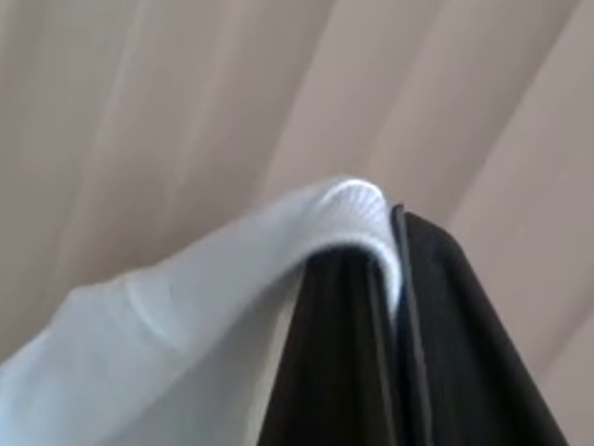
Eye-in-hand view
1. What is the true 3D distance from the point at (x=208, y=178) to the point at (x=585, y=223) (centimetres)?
36.1
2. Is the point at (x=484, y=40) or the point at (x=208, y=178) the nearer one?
point at (x=484, y=40)
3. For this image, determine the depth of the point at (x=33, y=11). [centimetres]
72.2
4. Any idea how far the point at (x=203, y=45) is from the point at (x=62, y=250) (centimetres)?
28.0
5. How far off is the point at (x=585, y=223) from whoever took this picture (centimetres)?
73.5
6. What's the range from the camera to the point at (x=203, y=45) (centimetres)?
70.5
